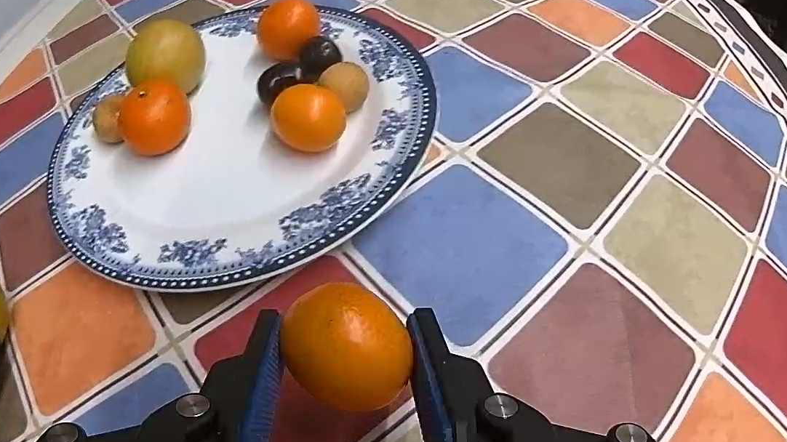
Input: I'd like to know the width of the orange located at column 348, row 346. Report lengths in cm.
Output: 3.4 cm.
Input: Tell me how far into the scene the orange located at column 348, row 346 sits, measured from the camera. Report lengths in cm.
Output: 9.8 cm.
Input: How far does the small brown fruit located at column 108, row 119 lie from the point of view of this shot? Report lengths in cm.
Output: 21.8 cm.
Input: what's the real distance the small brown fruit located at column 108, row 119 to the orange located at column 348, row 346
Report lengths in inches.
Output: 7.6 in.
